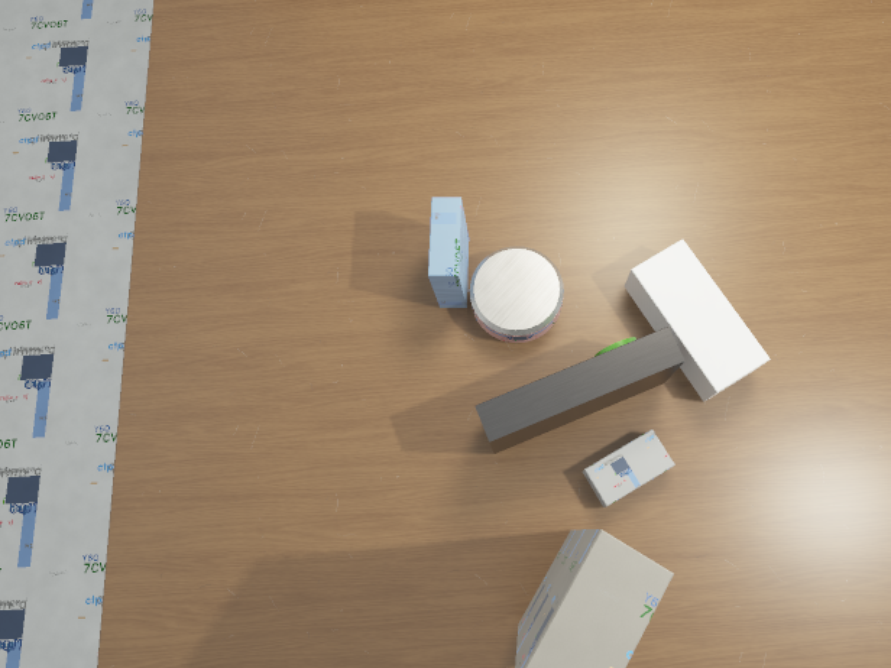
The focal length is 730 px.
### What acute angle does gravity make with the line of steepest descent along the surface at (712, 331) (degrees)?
approx. 90 deg

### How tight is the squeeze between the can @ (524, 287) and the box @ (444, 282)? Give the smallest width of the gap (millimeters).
approx. 4 millimetres

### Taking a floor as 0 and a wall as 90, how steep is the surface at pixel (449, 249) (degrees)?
approx. 0 deg

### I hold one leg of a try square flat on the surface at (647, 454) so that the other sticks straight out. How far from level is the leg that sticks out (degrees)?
approx. 90 deg

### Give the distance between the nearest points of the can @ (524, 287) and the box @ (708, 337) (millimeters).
approx. 59 millimetres

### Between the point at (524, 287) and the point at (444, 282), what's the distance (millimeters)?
approx. 78 millimetres

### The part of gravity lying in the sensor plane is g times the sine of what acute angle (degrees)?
approx. 16 deg

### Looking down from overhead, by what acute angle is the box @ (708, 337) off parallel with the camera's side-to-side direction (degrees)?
approx. 60 deg

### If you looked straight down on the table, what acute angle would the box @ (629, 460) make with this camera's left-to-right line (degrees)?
approx. 29 deg

